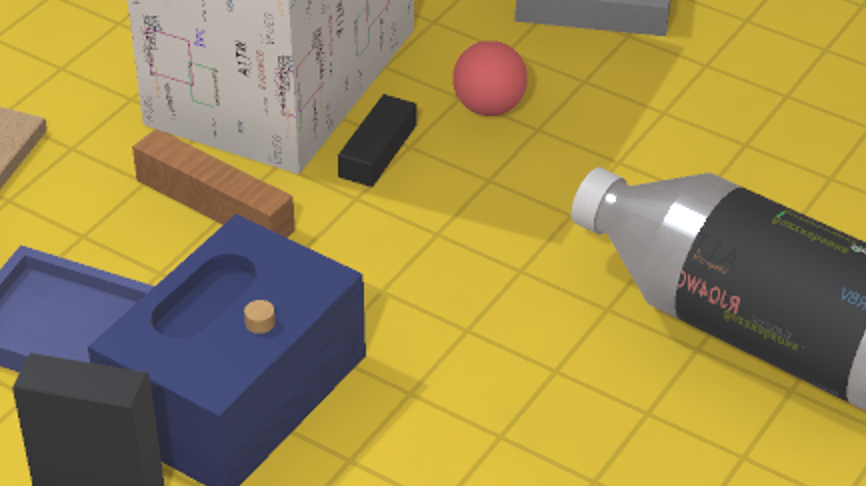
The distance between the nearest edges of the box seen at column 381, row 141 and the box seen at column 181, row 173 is 45 mm.
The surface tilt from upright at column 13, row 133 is 89 degrees.
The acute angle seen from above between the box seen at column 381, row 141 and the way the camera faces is 24 degrees.
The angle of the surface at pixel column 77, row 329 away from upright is 90 degrees.
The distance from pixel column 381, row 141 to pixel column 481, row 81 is 62 mm.
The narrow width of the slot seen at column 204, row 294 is 27 mm.
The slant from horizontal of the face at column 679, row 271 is 68 degrees.
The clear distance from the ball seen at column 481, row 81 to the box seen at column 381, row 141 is 22 mm.
